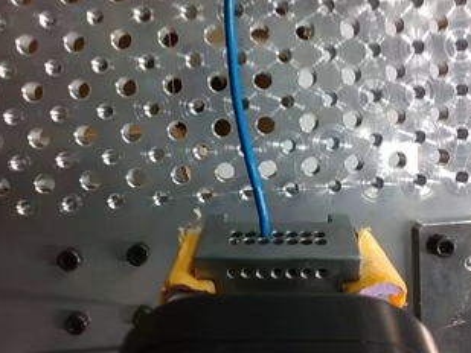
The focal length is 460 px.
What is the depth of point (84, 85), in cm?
20.1
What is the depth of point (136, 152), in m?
0.21
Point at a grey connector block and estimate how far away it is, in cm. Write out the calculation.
Location: (301, 260)
Edge pixels: (197, 254), (358, 254)
Span in the image = 358 − 197 = 161 px
Real span ≈ 3.9 cm
Distance from the camera = focal length × real span / span in the image = 460 × 3.9 / 161 = 11.1 cm
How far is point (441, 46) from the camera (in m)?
0.21
